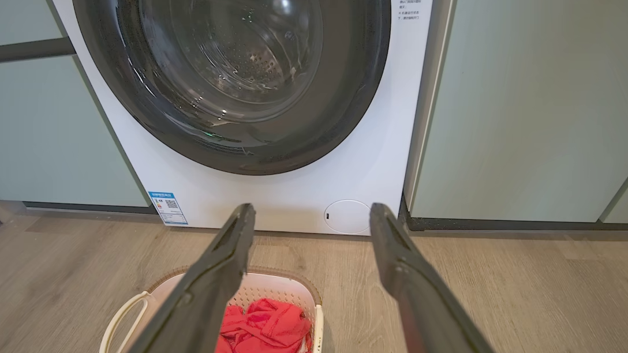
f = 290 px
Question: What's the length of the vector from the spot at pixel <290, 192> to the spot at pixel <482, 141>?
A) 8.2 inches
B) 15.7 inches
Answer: B

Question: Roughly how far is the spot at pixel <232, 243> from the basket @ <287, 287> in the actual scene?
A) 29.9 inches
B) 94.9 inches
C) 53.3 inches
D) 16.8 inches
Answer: D

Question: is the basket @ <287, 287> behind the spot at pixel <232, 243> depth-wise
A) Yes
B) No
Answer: A

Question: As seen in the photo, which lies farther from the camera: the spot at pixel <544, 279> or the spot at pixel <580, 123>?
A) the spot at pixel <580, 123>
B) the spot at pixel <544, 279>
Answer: B

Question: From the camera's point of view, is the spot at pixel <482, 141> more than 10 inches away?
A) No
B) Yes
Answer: B

